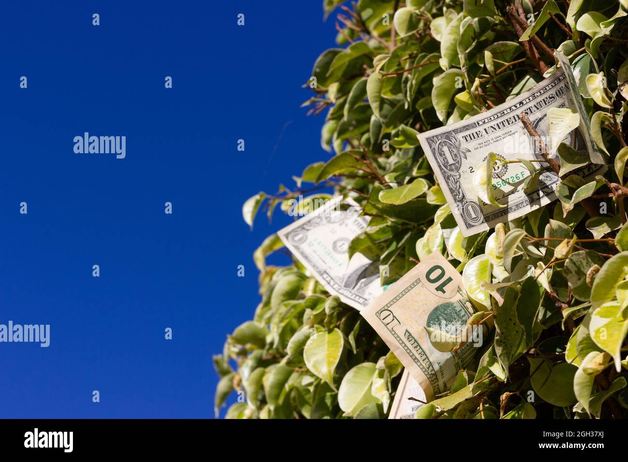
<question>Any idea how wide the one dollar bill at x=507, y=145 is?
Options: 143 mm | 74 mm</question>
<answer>74 mm</answer>
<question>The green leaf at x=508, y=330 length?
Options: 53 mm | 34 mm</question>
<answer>53 mm</answer>
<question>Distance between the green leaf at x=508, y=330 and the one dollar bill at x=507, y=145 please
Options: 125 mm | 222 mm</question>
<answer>125 mm</answer>
